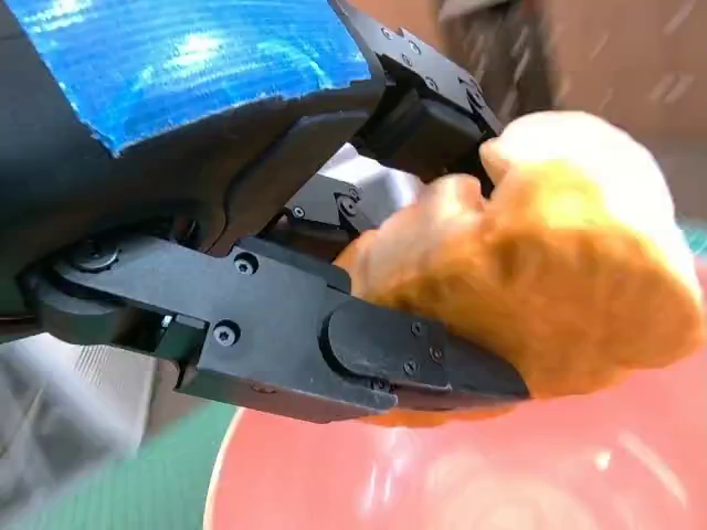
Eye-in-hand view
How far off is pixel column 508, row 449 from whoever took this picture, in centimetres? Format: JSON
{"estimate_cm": 22.3}
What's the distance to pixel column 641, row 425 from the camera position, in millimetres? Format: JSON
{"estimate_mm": 205}
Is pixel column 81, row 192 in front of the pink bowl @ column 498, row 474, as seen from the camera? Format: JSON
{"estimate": true}
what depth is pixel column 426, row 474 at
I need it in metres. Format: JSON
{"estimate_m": 0.226}
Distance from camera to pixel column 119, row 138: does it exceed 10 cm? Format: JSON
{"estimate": false}
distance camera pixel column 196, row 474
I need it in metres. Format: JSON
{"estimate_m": 0.293}
